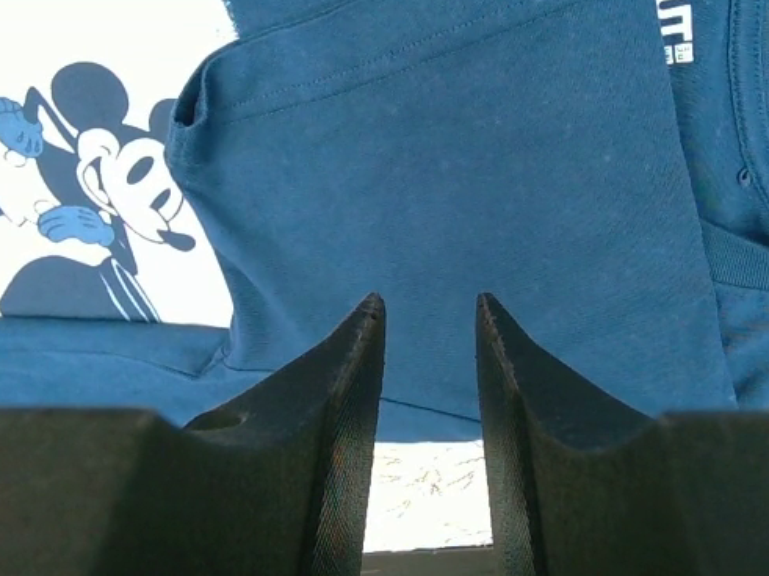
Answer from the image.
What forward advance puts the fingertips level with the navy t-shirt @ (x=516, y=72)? About 7.8 cm, forward only.
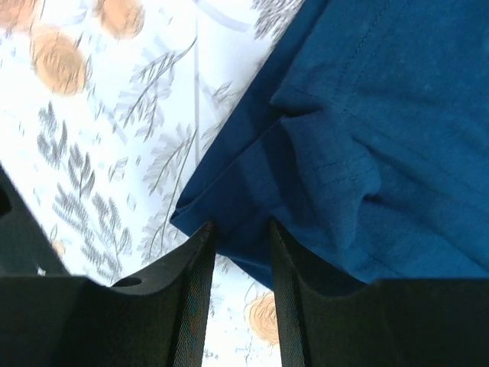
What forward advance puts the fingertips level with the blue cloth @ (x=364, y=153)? About 1.0 cm, forward only.
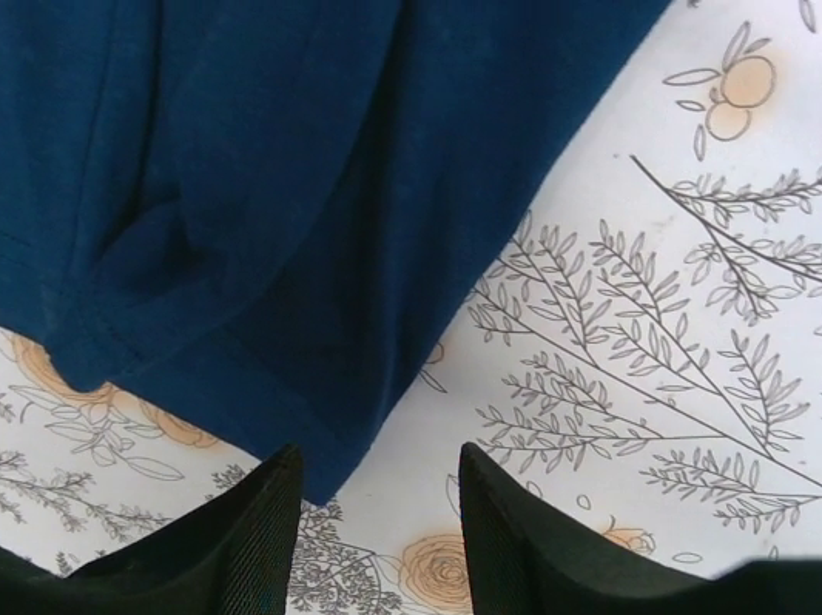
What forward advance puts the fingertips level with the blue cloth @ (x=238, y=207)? About 2.9 cm, forward only.
